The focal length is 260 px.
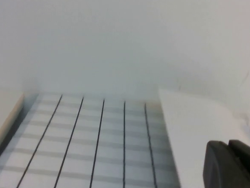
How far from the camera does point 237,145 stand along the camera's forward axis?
0.103 m

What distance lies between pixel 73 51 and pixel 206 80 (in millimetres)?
319

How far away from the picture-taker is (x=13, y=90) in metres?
0.608

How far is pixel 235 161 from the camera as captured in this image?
0.297 ft

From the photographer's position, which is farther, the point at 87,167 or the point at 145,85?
the point at 145,85

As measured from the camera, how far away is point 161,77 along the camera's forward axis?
0.616 m

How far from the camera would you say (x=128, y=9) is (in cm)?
53.8

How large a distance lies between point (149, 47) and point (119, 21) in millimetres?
87

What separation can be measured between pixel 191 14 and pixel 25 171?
0.429m

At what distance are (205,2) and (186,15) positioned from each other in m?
0.044

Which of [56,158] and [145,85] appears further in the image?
[145,85]

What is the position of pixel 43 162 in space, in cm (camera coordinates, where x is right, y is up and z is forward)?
(-12.6, -10.7, 40.4)

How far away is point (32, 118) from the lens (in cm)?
50.5

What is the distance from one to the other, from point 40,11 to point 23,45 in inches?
3.56

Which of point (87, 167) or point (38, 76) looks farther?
point (38, 76)

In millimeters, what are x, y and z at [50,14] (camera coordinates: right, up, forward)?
(-155, 166, 544)

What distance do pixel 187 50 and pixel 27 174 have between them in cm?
40.9

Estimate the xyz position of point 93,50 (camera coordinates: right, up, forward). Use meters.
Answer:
(-0.072, 0.098, 0.583)

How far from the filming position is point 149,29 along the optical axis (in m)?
0.557

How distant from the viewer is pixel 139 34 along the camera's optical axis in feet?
1.848

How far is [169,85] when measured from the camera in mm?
625
